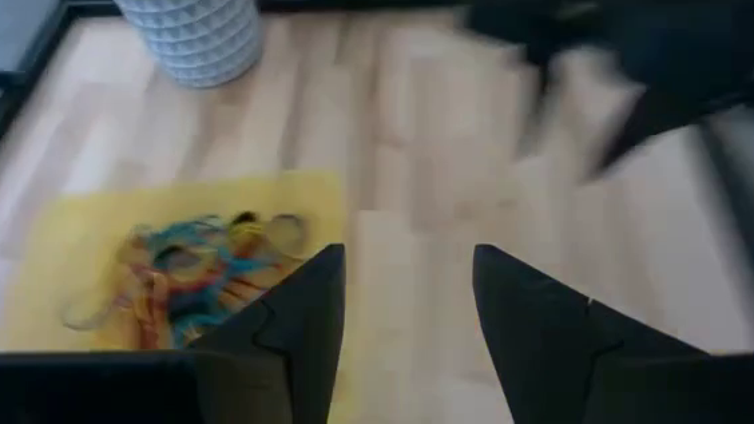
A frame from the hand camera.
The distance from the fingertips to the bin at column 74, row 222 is 0.43 m.
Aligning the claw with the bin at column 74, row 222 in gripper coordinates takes 0.30 m to the left and 0.12 m down.
